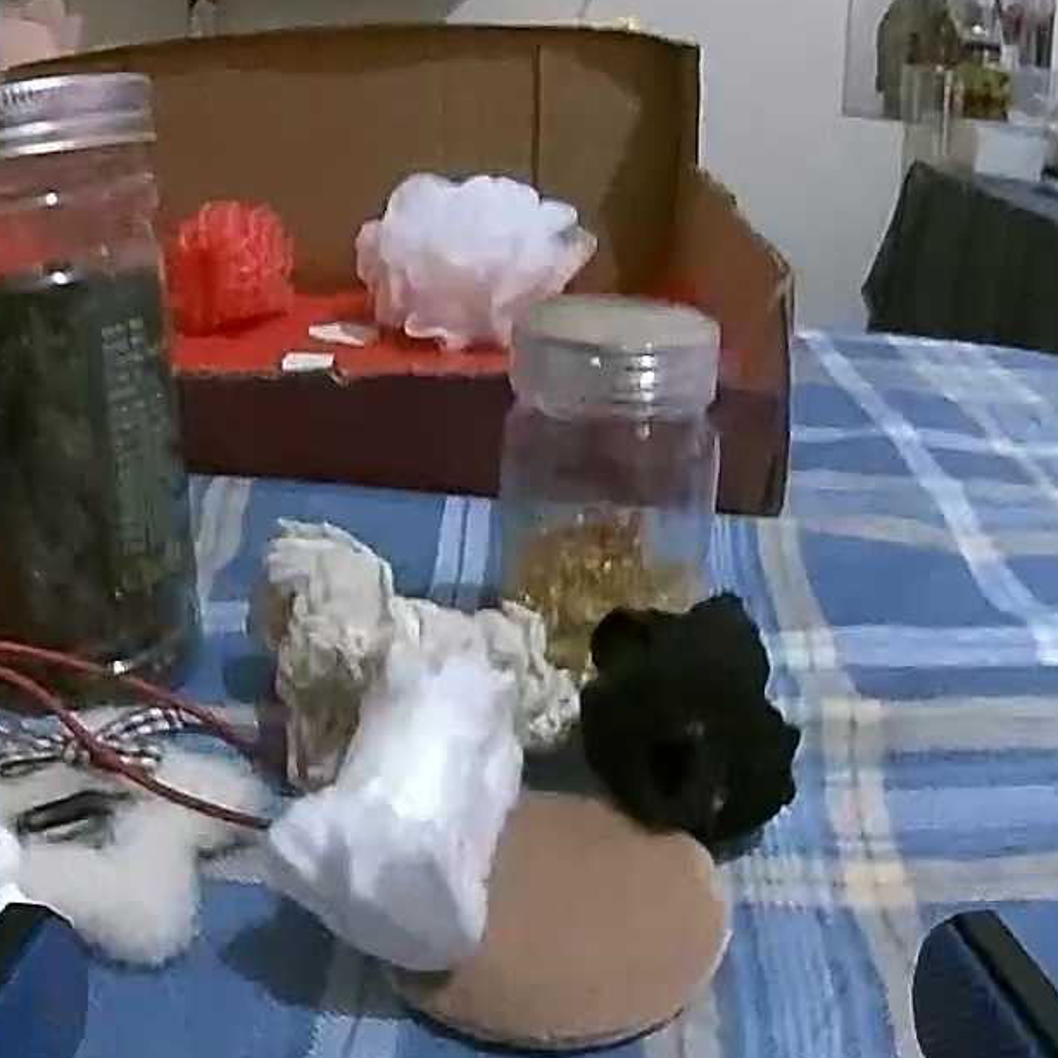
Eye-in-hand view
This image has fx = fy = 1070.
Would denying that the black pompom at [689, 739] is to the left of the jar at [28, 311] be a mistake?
no
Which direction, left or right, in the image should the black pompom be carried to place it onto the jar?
left
